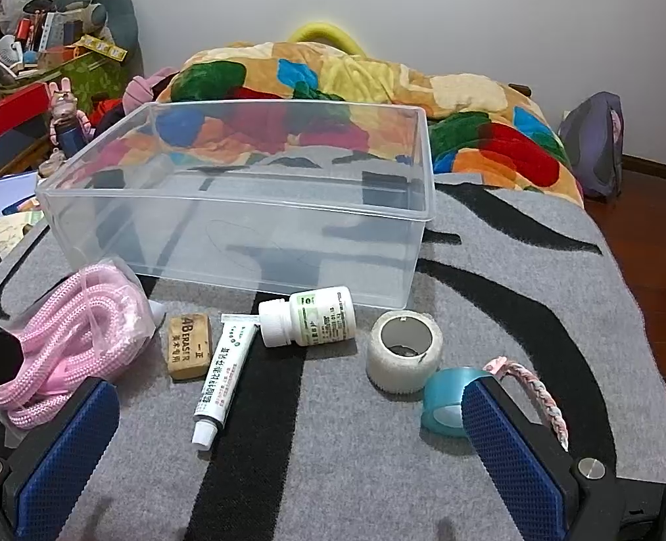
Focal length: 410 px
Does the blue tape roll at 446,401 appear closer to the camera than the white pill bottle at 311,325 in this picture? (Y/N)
Y
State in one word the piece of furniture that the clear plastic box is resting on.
bed
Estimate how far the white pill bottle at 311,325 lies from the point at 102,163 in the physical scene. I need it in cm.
22.1 centimetres
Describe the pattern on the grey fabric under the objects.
black curved stripes
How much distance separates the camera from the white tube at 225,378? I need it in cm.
19.0 centimetres
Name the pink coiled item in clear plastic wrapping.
a pink rope
